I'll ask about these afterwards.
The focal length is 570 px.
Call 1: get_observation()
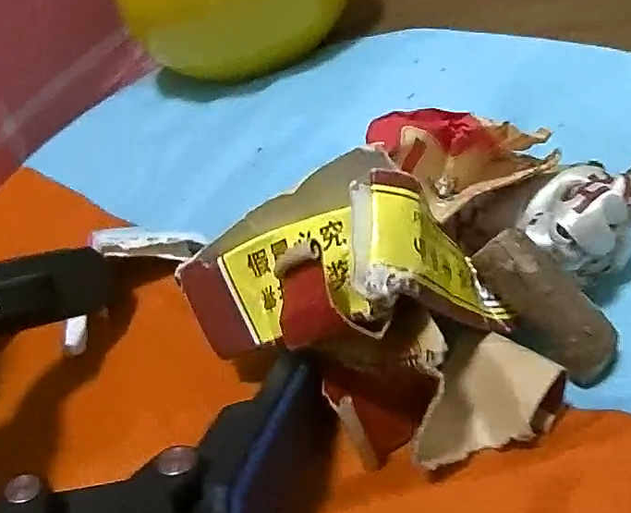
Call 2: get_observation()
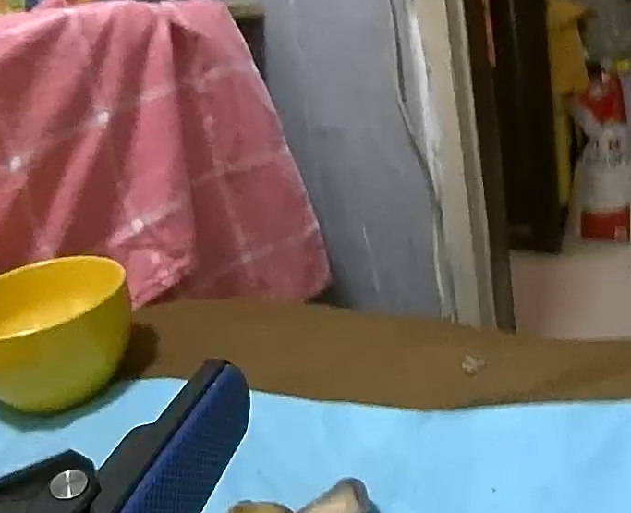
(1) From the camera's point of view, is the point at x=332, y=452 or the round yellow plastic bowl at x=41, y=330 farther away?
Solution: round yellow plastic bowl at x=41, y=330
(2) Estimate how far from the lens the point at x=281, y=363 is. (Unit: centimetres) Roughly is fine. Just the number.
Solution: 33
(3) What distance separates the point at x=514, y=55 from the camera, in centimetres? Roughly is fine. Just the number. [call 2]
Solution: 132
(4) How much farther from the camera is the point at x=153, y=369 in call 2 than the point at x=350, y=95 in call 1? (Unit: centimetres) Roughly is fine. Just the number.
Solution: 13
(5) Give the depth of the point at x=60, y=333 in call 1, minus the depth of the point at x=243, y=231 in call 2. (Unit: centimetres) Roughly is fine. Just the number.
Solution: -47
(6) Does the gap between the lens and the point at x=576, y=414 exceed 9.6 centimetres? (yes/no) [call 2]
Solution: yes
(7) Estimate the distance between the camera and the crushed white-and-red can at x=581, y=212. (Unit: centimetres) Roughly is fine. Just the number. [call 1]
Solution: 12
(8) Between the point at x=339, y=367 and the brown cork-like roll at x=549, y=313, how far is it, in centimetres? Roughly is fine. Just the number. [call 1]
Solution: 5
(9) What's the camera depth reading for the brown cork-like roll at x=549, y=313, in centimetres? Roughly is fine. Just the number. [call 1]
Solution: 11
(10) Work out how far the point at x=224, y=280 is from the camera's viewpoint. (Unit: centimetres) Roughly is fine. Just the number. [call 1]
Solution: 12
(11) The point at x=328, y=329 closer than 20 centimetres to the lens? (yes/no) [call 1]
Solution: yes
